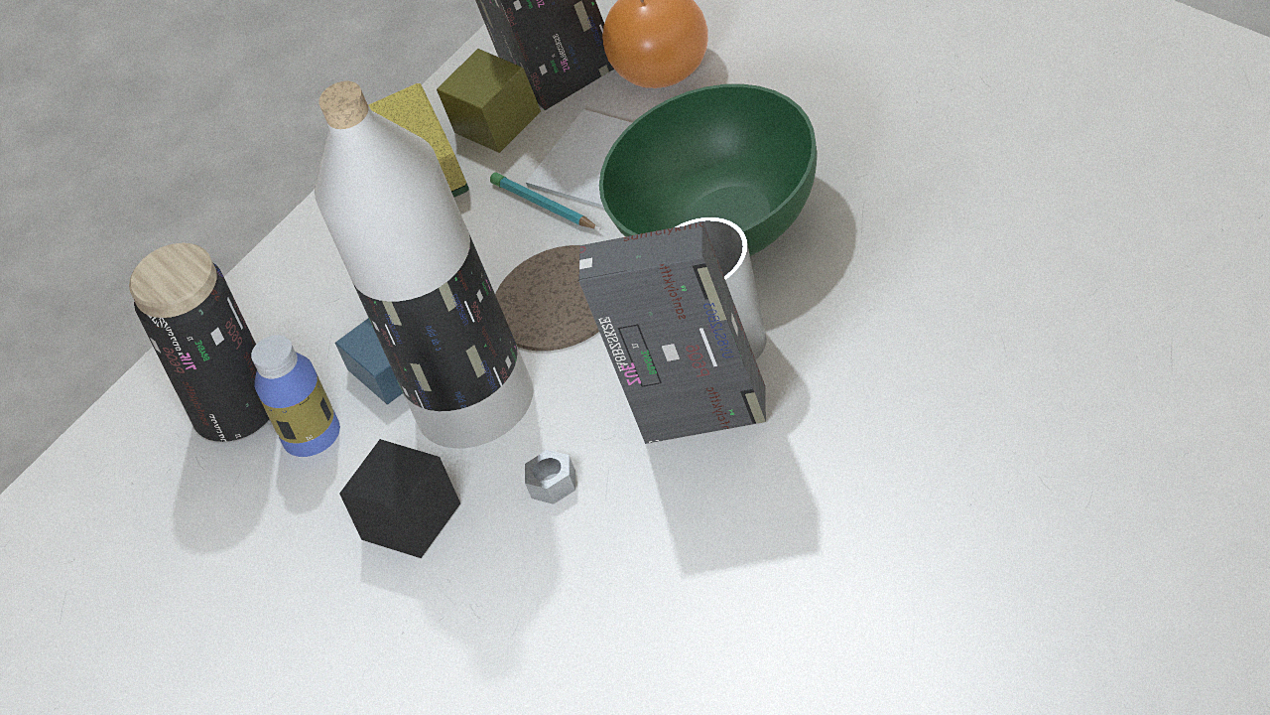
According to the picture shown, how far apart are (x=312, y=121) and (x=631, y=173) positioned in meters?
1.325

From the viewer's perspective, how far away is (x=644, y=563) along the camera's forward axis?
11.266 ft

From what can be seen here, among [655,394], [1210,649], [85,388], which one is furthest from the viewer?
[85,388]

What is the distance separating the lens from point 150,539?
358.0 cm

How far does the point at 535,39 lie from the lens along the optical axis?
146.85 inches

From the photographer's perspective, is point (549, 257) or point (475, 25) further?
point (475, 25)

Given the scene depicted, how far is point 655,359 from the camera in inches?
135.73

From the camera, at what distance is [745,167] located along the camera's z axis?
366.1 cm

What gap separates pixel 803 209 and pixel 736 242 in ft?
0.446

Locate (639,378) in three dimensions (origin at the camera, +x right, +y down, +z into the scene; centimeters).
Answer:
(0.3, 1.5, 346.1)

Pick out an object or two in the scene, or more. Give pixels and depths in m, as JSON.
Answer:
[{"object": "bottle", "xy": [418, 275], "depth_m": 3.433}, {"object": "pencil", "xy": [542, 201], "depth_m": 3.696}]

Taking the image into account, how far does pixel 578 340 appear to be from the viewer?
141.51 inches

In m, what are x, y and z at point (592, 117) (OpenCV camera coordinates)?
(-0.032, -0.179, 3.749)

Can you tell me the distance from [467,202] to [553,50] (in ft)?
0.431

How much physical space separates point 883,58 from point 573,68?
0.236 meters

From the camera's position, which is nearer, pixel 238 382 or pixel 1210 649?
pixel 1210 649

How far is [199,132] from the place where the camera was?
16.293ft

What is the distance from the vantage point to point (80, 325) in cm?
482.2
